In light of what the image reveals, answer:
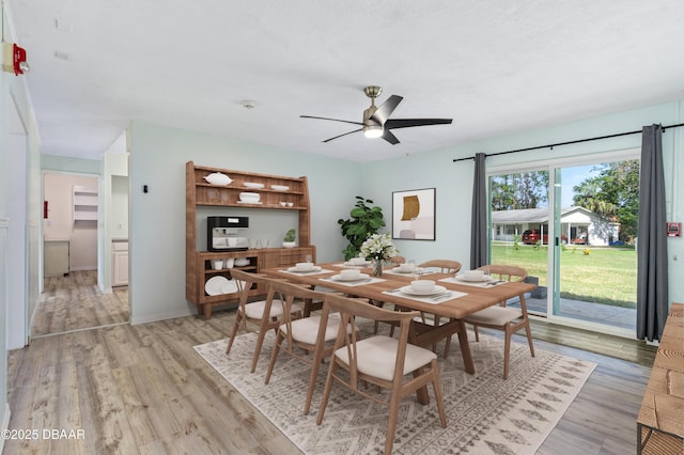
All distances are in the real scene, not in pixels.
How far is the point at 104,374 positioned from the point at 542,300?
4.94 metres

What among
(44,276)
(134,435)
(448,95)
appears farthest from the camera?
(44,276)

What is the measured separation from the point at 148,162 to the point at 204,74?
1.93 metres

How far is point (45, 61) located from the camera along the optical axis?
264 centimetres

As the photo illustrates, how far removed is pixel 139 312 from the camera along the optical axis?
13.6ft

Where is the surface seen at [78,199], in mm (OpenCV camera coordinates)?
(-6559, -705, 8414)

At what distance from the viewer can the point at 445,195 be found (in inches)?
211

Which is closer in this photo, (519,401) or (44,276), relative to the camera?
(519,401)

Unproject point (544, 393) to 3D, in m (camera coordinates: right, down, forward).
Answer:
(1.46, 1.20, 2.43)

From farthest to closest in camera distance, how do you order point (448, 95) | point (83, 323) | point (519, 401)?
point (83, 323), point (448, 95), point (519, 401)

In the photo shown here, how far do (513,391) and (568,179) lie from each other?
117 inches

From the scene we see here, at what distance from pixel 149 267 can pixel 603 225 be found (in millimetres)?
5572

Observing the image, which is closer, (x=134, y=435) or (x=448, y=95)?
(x=134, y=435)

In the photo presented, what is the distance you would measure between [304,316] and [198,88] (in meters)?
2.37

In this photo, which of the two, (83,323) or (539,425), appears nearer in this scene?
(539,425)

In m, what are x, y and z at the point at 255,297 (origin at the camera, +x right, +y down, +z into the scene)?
(-1.33, 1.08, 5.22)

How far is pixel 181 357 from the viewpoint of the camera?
311 centimetres

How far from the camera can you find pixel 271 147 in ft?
17.7

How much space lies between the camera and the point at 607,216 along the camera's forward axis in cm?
401

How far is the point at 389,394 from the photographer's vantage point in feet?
7.98

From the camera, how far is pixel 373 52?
248cm

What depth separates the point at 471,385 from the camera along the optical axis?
8.39 feet

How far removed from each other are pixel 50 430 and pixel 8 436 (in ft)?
0.64
